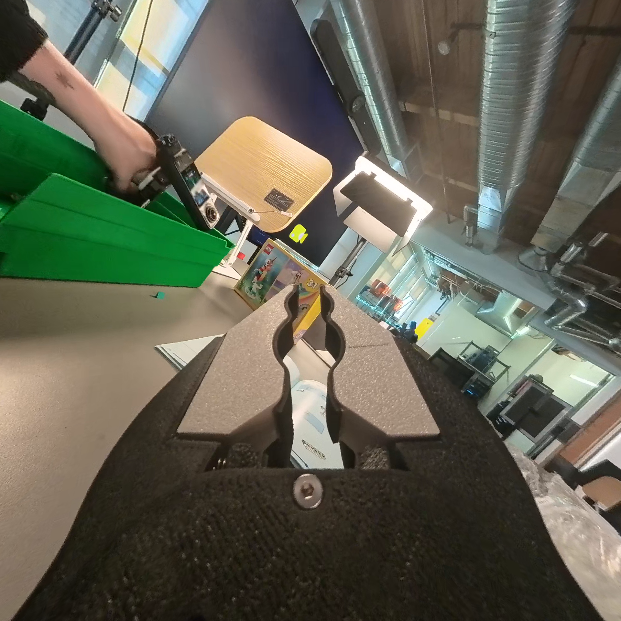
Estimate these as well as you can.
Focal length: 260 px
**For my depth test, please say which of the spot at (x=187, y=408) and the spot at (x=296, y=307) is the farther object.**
the spot at (x=296, y=307)

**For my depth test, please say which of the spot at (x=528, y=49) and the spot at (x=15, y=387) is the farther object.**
the spot at (x=528, y=49)

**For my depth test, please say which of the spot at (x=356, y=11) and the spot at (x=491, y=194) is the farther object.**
the spot at (x=491, y=194)

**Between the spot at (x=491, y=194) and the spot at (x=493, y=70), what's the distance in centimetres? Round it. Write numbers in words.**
one hundred fifty-three centimetres

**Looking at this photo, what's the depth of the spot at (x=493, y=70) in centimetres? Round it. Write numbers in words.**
one hundred eighty-three centimetres

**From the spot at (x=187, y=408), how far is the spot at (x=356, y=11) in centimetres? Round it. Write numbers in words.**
three hundred twenty-eight centimetres

